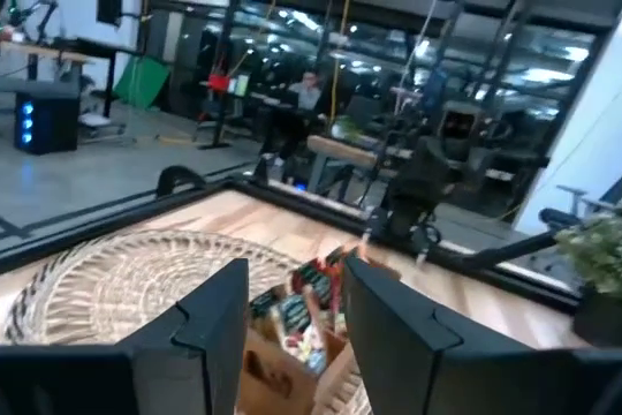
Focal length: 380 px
Are my fingertips within 40cm of the sachets at (295, 314)?
(A) No
(B) Yes

(B)

